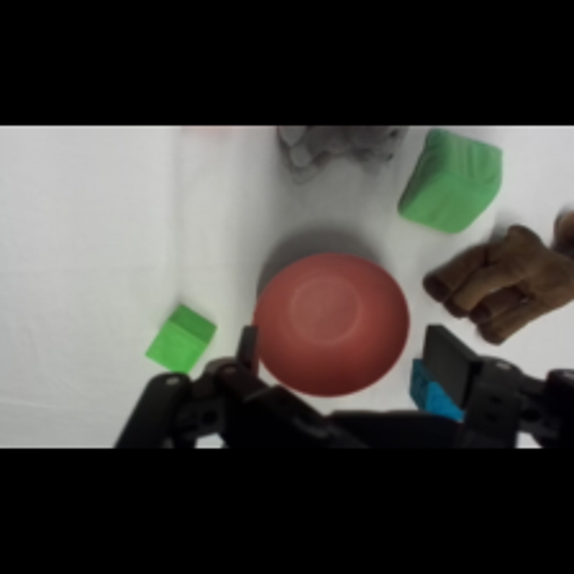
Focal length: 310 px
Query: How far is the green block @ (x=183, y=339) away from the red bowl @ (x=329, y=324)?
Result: 18.2cm
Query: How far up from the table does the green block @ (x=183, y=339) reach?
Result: 5.1cm
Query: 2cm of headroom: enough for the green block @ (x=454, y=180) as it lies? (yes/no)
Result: No
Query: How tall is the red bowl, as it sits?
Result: 5.4cm
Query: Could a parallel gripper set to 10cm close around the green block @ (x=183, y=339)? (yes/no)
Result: Yes
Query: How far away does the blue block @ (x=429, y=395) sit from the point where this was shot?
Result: 37.6cm
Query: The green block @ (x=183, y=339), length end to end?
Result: 7.3cm
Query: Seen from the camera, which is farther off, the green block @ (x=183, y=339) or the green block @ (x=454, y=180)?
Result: The green block @ (x=183, y=339)
